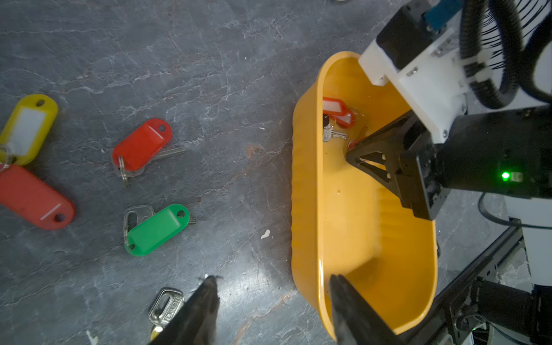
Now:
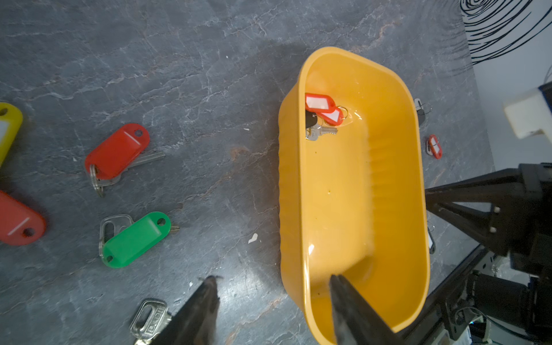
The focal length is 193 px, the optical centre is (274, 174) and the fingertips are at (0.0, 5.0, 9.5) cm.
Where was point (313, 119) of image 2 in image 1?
[326, 120]
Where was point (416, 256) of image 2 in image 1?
[423, 258]
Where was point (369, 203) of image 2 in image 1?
[377, 205]
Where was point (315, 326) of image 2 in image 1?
[328, 321]
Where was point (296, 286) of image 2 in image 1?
[308, 281]
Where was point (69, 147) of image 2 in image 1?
[97, 138]
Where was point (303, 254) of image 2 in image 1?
[318, 249]
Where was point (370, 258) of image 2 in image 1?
[377, 259]
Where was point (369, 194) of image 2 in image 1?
[377, 197]
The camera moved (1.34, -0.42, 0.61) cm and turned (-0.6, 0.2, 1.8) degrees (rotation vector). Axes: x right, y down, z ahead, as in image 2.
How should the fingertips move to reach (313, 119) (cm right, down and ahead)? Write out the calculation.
Match in image 1: (326, 120)
Lens distortion: small, but non-square pixels can throw off triangulation
Depth by eye ≈ 23.1 cm
Right of the camera ≈ 4.7 cm
Down from the camera ≈ -6.1 cm
From the fingertips = (right, down, depth) - fingertips = (4.7, -6.1, 23.1) - (0.0, 5.0, 9.5) = (4.7, -11.1, 13.6) cm
Between the fingers? no
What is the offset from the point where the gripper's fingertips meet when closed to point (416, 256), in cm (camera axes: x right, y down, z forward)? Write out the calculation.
Match in image 1: (423, 258)
Lens distortion: small
With the camera's turn undone = (423, 258) rotated by (0.6, -0.2, -1.8) degrees = (424, 251)
Disparity in x = 424 - 416 = 8 px, too small to triangulate
Depth by eye ≈ 21.5 cm
Right of the camera ≈ 15.8 cm
Down from the camera ≈ 8.6 cm
From the fingertips = (right, down, depth) - fingertips = (15.8, 8.6, 21.5) - (0.0, 5.0, 9.5) = (15.8, 3.6, 12.0) cm
Between the fingers? no
